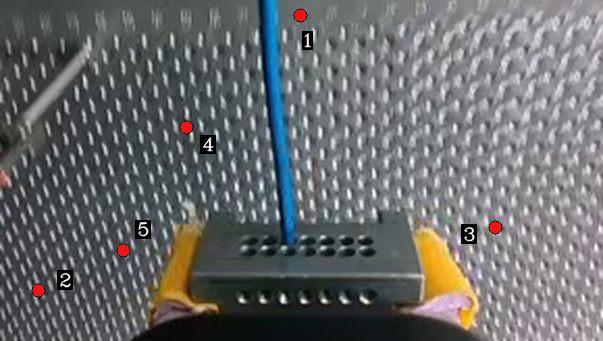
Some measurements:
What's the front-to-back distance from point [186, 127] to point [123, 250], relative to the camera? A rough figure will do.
The gap is 8 centimeters.
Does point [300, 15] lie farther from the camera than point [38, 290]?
no
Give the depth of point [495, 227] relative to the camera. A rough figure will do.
52 centimeters.
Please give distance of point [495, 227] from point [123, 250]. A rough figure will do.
About 32 centimeters.
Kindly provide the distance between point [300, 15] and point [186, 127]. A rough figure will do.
Roughly 13 centimeters in a straight line.
